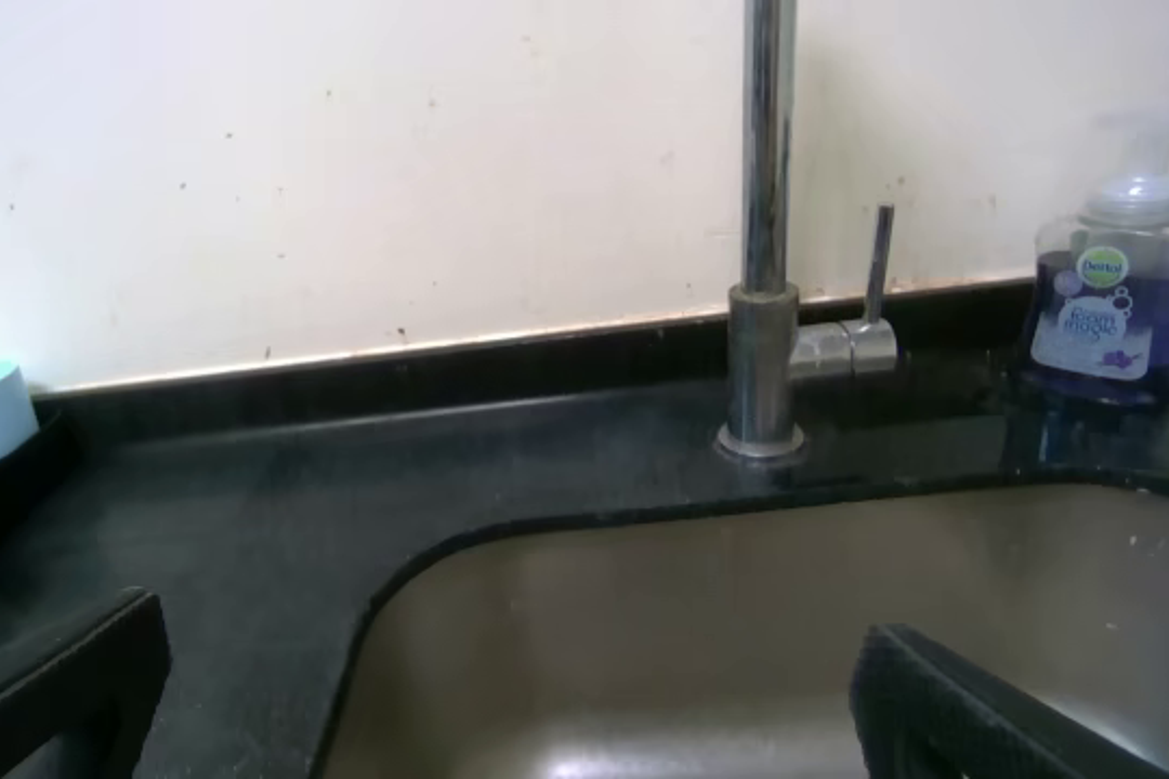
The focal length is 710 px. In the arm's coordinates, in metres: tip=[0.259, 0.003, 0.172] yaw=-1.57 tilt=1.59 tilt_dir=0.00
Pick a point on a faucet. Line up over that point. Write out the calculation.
Faucet: at (780, 353)
Spot straight below the gripper: below the image
Error right in the image ≈ 0.128 m
Error up in the image ≈ 0.296 m
Image right, in the arm's axes = (cos(yaw), sin(yaw)) = (cos(-1.57), sin(-1.57)) = (0.001, -1.000)
Image up, in the arm's axes = (-sin(yaw), cos(yaw)) = (1.000, 0.001)
Move = error right * image right + error up * image up = 0.128 * (0.001, -1.000) + 0.296 * (1.000, 0.001) = (0.296, -0.128) m
Goal = tip + move = (0.259, 0.003) + (0.296, -0.128) = (0.555, -0.125) m
Distance to move = sqrt(0.296^2 + (-0.128)^2) = 0.322 m
Already lined up (within 0.02 m)? 0.322 >= 0.02, so no
